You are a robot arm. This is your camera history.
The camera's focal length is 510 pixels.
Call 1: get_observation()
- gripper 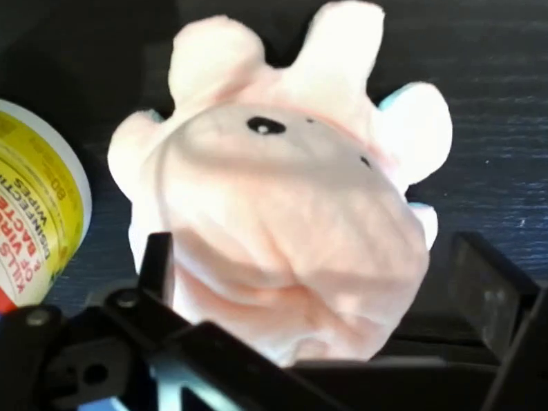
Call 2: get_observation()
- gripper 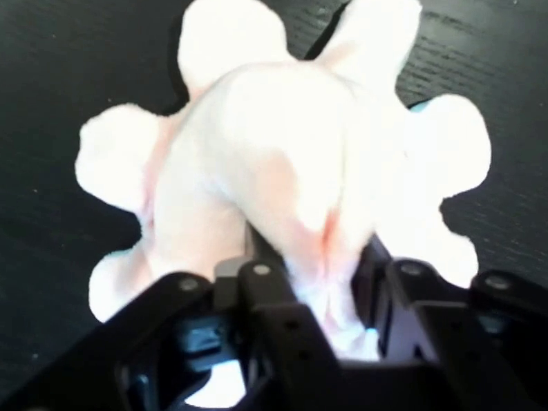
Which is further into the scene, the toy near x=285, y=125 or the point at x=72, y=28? the point at x=72, y=28
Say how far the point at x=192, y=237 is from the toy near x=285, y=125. 4.9 centimeters
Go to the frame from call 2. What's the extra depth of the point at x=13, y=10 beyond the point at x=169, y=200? 2.9 centimeters
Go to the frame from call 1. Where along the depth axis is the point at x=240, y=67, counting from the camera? 20.7 centimeters
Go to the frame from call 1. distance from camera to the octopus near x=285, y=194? 16.3 centimeters
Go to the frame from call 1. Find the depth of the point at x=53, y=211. 21.7 centimeters
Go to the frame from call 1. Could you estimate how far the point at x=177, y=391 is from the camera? 9.2 centimeters
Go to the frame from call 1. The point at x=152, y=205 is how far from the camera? 16.8 centimeters
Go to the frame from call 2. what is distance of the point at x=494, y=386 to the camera 8.4 centimeters
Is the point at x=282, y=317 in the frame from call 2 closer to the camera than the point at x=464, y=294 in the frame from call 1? yes
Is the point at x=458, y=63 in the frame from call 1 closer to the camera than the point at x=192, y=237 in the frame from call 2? no
